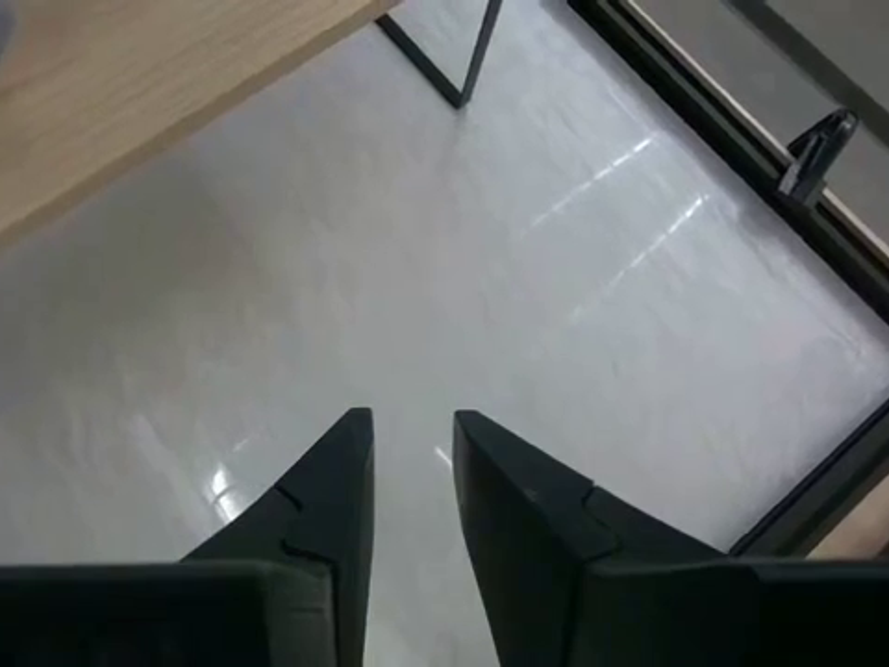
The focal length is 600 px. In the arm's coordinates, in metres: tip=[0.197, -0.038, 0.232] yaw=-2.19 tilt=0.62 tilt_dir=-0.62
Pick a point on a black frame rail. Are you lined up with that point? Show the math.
Black frame rail: at (825, 497)
Where the gripper would land if it went straight down: (392, 475)
Gap right in the image ≈ 0.249 m
Gap up in the image ≈ -0.013 m
Image right, in the arm's axes = (cos(yaw), sin(yaw)) = (cos(-2.19), sin(-2.19)) = (-0.580, -0.814)
Image up, in the arm's axes = (-sin(yaw), cos(yaw)) = (0.814, -0.580)
Move = gap right × image right + gap up × image up = 0.249 × (-0.580, -0.814) + (-0.013) × (0.814, -0.580) = (-0.155, -0.195) m
New position = tip + move = (0.197, -0.038) + (-0.155, -0.195) = (0.042, -0.233) m
Length of the move = √((-0.155)² + (-0.195)²) = 0.249 m
Lined up (within 0.02 m)? 0.249 ≥ 0.02, so no
